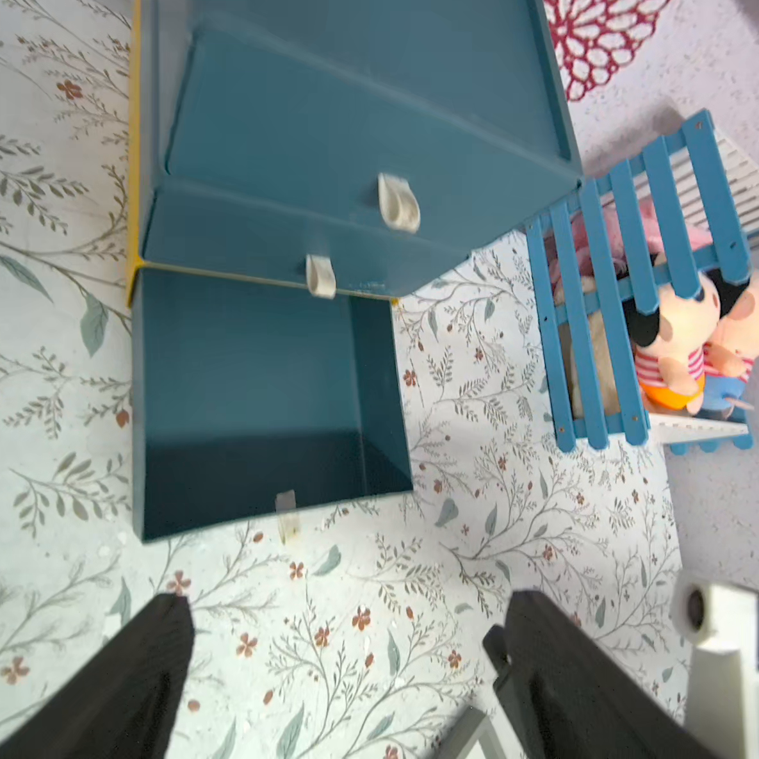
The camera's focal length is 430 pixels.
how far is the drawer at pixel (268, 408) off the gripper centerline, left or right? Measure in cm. 7.0 cm to the left
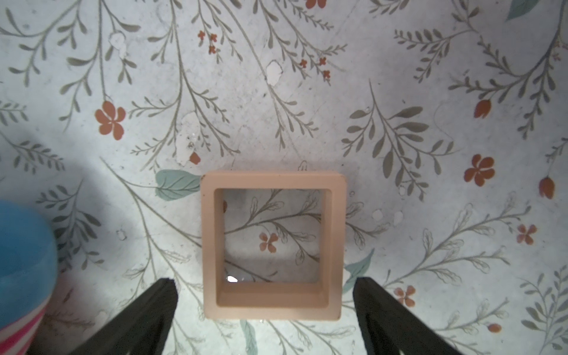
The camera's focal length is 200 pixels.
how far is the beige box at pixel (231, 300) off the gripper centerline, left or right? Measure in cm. 2.0 cm to the left
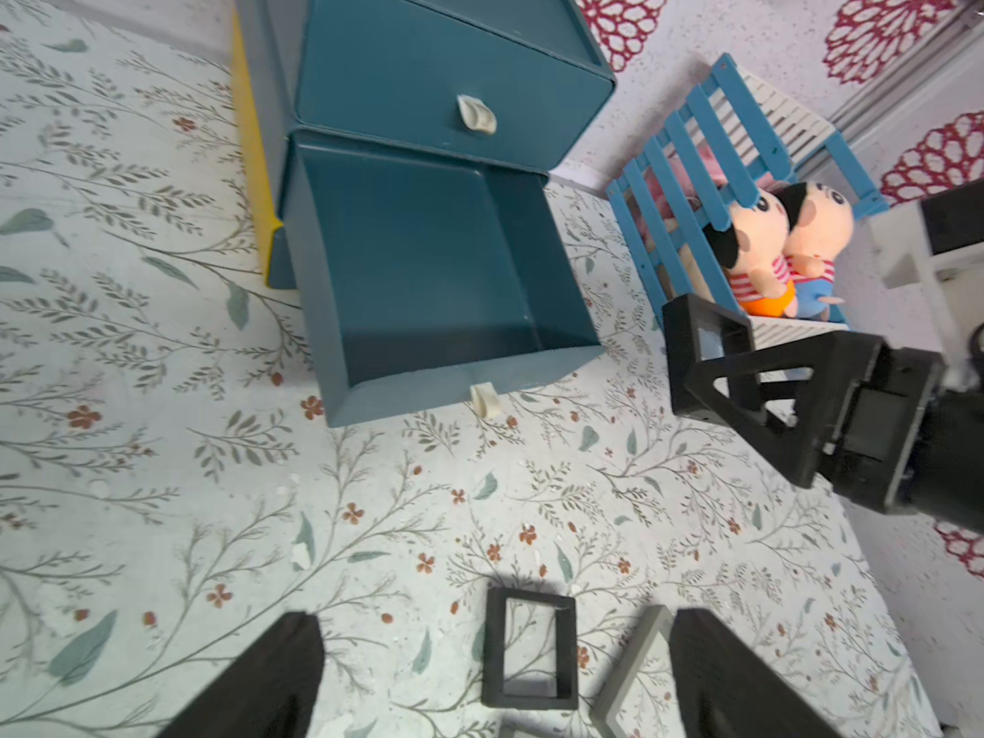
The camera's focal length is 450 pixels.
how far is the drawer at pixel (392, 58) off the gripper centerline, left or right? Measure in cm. 5.8 cm to the left
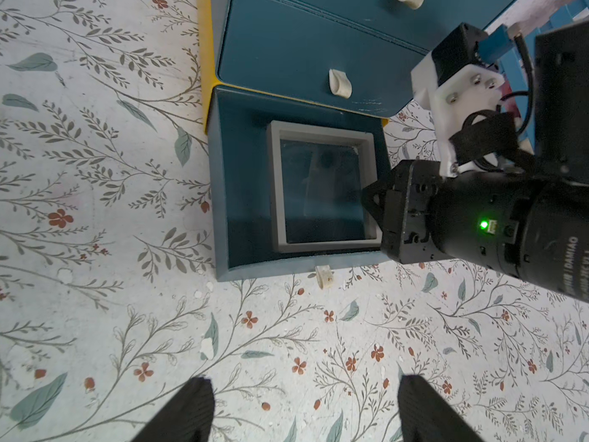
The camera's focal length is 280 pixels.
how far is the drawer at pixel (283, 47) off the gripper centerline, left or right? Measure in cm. 2.1 cm to the left
